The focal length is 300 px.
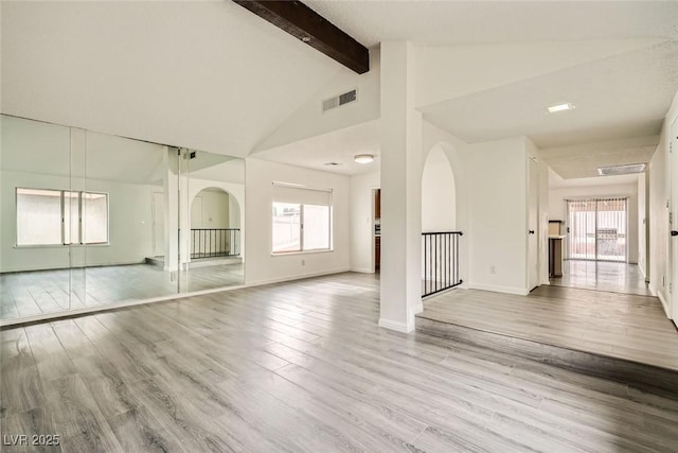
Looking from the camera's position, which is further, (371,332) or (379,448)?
(371,332)

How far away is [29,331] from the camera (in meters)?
3.44

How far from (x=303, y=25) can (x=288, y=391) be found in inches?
129

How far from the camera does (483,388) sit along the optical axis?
220cm

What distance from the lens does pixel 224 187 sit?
580 cm

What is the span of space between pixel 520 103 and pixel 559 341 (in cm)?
237

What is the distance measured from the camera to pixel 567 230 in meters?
9.97

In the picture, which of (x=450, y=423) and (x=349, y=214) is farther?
(x=349, y=214)

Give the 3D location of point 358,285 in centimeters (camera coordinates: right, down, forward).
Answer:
(39, 117, 599)

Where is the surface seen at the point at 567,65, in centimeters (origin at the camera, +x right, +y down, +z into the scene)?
(190, -134, 252)

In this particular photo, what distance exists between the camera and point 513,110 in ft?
11.3

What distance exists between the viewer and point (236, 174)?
19.2 ft

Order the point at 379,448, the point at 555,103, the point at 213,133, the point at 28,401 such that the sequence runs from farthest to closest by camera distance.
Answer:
the point at 213,133
the point at 555,103
the point at 28,401
the point at 379,448

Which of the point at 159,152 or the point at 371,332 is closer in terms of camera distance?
the point at 371,332

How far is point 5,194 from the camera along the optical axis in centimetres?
368

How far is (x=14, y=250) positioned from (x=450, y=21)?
5.71m

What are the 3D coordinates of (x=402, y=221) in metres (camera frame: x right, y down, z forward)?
(0.70, -0.06, 3.37)

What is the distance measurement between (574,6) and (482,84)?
869 millimetres

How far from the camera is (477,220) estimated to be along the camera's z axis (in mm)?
4855

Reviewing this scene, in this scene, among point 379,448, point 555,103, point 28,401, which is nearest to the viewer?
point 379,448

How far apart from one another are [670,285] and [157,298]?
6.67 m

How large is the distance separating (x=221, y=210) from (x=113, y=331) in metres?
2.77

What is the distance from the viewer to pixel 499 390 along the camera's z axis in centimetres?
216
